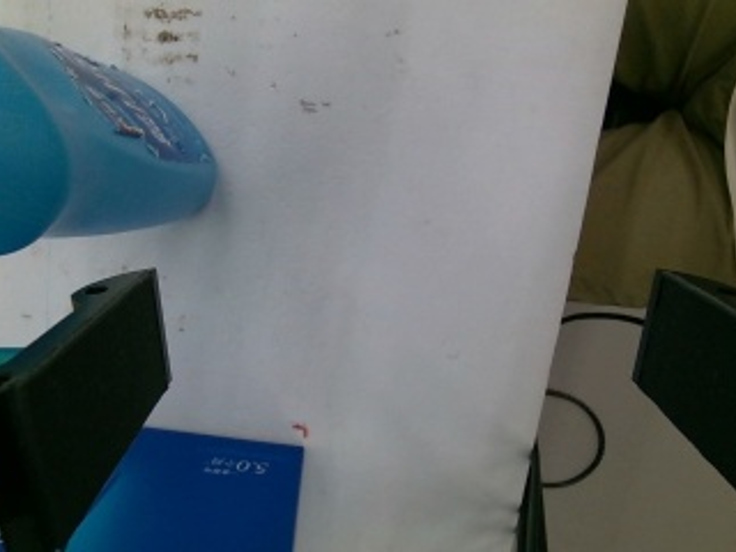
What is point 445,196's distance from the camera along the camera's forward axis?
28.3 centimetres

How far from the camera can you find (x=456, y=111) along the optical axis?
274 millimetres

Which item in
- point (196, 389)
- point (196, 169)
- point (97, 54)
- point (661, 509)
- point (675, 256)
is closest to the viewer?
point (196, 169)

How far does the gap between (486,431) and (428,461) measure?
0.041 metres

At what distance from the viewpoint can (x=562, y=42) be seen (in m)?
0.270

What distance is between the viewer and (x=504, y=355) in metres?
0.304

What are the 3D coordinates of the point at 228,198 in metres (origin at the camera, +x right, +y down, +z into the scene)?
(-0.077, -0.043, 0.276)

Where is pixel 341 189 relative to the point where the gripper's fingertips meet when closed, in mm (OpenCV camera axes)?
(-22, -50, 167)

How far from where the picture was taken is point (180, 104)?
0.265 m

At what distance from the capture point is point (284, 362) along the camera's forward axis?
0.296 m

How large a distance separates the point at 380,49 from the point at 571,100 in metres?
0.109

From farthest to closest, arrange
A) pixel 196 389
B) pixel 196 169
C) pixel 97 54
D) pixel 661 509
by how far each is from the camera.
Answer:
pixel 661 509 > pixel 196 389 > pixel 97 54 > pixel 196 169

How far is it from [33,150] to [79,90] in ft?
0.141

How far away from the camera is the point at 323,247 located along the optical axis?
0.934ft

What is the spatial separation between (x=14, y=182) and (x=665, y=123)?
467 millimetres

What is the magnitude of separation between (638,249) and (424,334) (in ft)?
0.778

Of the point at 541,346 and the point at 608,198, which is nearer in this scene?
the point at 541,346

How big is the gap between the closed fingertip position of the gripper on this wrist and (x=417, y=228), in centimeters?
17.8

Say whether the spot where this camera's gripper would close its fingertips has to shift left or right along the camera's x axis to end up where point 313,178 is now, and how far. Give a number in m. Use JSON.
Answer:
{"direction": "left", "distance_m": 0.037}

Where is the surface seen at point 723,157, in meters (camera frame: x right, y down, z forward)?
(0.283, -0.094, 0.401)

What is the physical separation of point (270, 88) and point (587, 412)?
37.36 inches

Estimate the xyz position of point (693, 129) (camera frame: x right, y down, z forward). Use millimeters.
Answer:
(269, -121, 416)

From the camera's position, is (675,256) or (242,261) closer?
(242,261)

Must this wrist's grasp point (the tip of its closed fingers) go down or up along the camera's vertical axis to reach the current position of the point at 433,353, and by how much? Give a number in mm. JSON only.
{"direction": "down", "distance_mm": 44}

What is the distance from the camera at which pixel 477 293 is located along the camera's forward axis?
0.970 feet

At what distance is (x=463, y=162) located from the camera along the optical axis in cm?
28.0

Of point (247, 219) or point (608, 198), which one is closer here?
point (247, 219)
